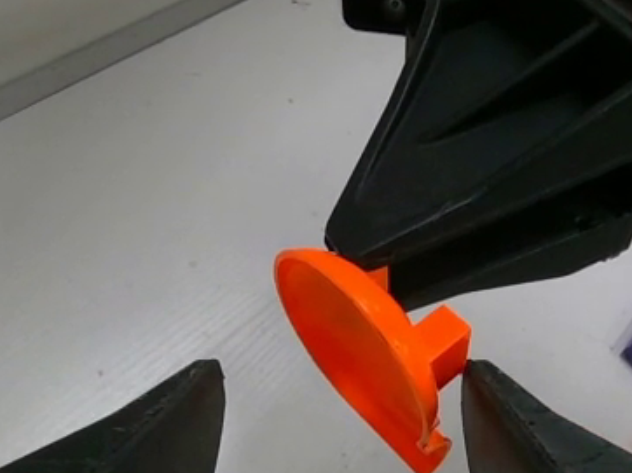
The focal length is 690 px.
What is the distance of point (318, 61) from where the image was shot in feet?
1.795

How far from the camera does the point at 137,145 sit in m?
0.451

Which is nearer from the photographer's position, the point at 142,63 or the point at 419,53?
the point at 419,53

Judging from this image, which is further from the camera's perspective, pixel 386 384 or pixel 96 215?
pixel 96 215

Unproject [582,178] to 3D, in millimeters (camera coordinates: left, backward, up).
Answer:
(-61, -155, 13)

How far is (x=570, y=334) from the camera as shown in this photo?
467 millimetres

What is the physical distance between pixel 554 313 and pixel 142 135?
0.306 m

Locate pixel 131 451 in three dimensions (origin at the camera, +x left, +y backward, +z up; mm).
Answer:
(25, -94, -30)

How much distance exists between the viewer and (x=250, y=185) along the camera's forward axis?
1.504 ft

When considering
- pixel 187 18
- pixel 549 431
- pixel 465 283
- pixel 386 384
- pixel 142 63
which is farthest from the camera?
pixel 187 18

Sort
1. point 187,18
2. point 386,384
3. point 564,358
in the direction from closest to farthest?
1. point 386,384
2. point 564,358
3. point 187,18

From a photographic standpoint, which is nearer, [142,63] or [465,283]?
[465,283]

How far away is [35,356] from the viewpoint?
357 millimetres

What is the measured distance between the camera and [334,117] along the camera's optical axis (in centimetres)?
51.8

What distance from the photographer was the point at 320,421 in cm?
38.0

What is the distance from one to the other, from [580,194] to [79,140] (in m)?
0.344

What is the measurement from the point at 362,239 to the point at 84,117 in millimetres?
354

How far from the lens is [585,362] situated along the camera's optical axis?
1.501 ft

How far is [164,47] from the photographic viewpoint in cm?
50.7

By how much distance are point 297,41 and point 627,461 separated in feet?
1.661

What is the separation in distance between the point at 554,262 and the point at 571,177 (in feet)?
0.103

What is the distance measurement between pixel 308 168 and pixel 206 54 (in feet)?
0.381

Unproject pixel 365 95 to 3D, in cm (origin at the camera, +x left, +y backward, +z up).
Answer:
(-4.0, -54.1, 10.9)
